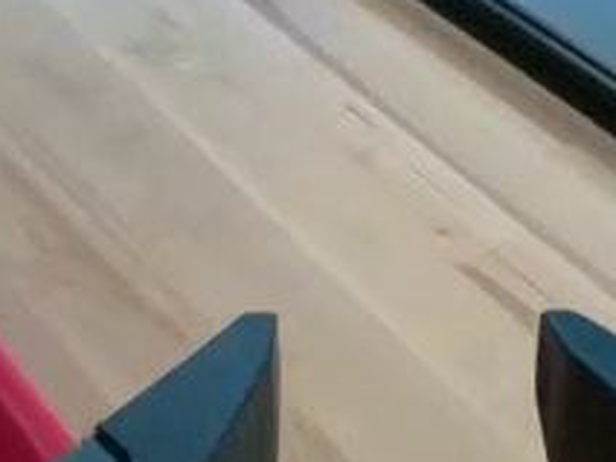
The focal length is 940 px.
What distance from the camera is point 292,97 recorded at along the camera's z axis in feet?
1.31

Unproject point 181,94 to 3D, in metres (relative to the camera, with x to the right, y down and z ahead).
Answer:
(-0.051, -0.055, 0.382)

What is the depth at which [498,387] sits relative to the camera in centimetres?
30.0

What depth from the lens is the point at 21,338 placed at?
0.894ft

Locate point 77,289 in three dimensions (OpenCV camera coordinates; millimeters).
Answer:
(-70, 17, 292)

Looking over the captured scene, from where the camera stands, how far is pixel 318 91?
1.335 feet

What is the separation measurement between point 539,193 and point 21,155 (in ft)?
0.66

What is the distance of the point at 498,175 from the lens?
39.0 cm

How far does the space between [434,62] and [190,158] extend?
0.15 m

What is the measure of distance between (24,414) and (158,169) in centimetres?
13.4

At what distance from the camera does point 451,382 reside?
0.977 ft

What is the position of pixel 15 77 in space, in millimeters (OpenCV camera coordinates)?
(-112, -60, 366)

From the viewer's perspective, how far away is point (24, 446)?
0.727 ft

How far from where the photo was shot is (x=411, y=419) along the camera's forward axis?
11.09 inches

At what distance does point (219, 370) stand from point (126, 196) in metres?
0.25

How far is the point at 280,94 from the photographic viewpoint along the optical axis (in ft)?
1.31

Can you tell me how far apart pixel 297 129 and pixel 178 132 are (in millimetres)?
49
